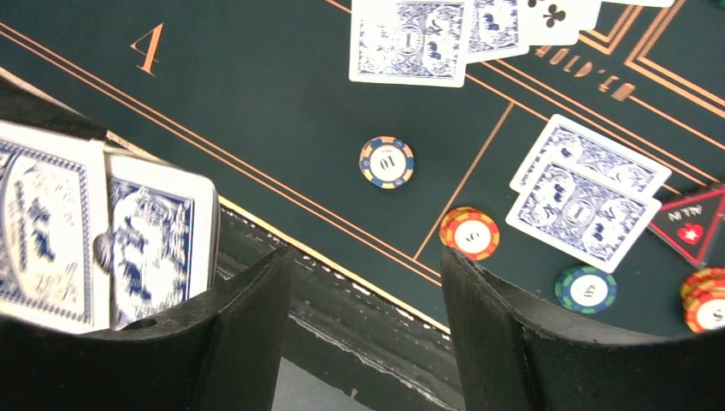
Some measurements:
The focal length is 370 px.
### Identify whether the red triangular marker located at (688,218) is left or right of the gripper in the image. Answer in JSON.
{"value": "right"}

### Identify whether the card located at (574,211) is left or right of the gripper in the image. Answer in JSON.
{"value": "right"}

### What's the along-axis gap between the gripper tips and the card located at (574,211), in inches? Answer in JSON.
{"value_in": 4.3}

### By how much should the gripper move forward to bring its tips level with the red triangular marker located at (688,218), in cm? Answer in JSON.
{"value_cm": 9.6}

